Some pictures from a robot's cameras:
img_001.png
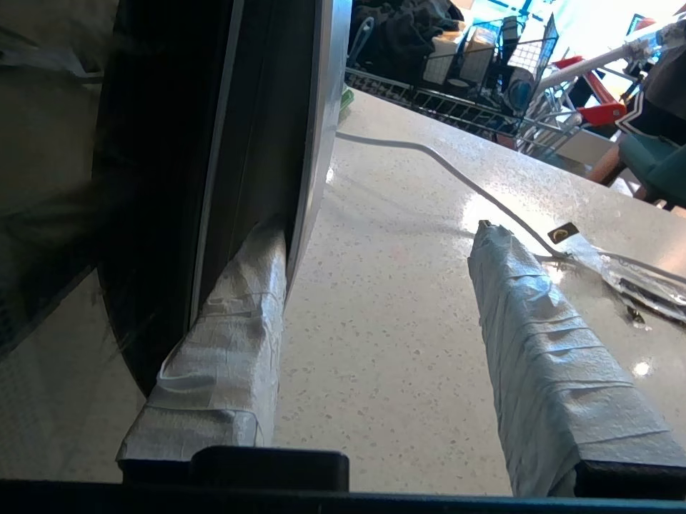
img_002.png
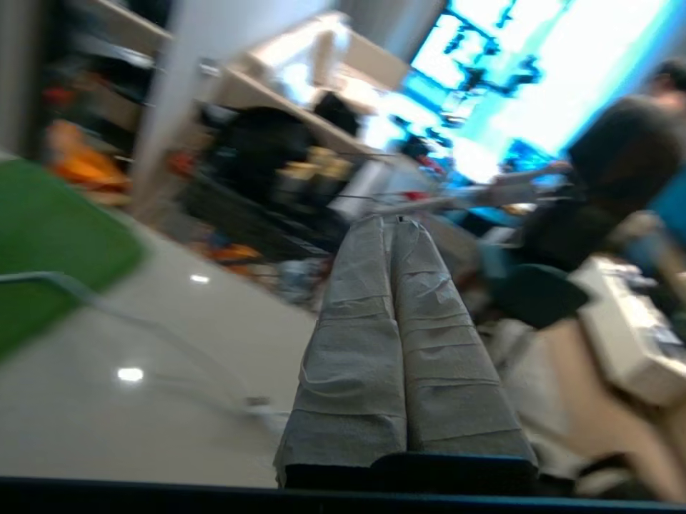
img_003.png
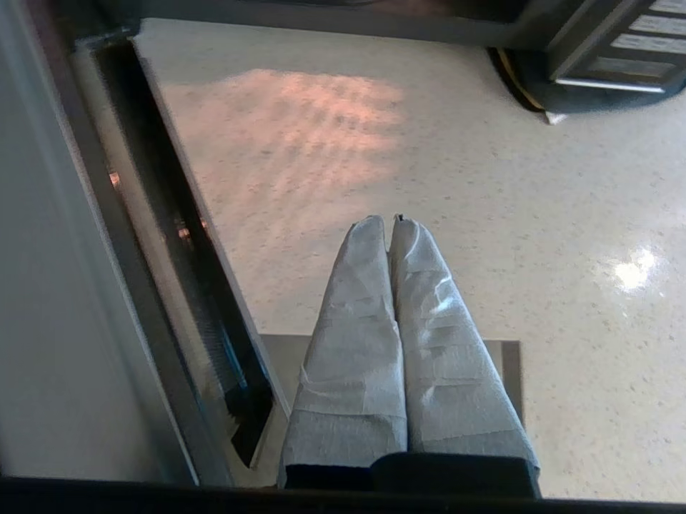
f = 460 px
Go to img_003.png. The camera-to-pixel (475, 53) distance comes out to 40.9 cm.
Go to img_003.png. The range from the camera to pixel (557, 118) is 40.5 cm.
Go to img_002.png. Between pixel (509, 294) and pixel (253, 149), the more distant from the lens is pixel (509, 294).
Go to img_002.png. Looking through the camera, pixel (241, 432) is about 67.2 cm away.
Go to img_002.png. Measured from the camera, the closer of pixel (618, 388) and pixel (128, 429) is pixel (128, 429).
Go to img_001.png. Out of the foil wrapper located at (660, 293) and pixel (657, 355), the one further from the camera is the foil wrapper located at (660, 293).
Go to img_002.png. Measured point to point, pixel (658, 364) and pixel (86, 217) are 325.3 cm apart.
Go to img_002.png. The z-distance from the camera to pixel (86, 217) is 81.5 cm.
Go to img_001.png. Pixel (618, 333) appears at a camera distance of 43.4 cm.
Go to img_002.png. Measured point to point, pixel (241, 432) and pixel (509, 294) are 144.7 cm apart.
